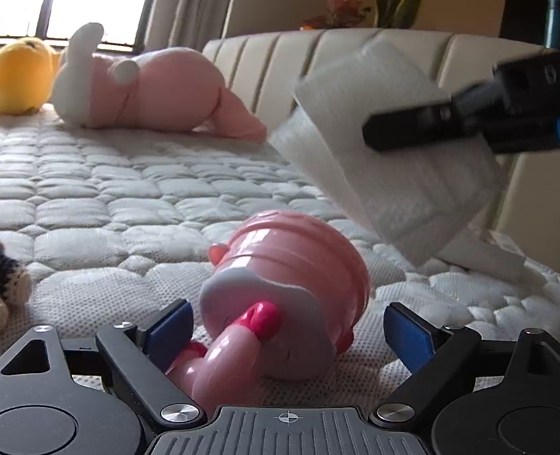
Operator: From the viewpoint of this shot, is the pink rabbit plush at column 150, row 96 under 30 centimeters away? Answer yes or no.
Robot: No.
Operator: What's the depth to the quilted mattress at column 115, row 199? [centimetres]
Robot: 32.8
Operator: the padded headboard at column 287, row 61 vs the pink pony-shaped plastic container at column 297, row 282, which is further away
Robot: padded headboard
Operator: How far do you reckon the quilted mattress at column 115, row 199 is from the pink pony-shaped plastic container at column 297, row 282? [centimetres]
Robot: 26.3
